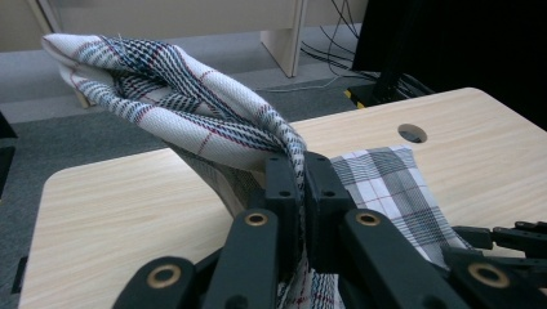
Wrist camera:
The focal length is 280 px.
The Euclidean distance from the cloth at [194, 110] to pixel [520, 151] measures 0.56 m.
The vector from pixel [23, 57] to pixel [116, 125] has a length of 1.01 m.
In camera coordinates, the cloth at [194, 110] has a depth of 0.14 m.
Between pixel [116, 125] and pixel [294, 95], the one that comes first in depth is pixel [116, 125].
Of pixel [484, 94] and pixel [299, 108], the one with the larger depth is pixel [299, 108].
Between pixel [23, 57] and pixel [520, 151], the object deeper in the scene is pixel [23, 57].
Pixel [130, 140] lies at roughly 1.35 m from the camera.
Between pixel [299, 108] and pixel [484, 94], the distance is 1.10 m.
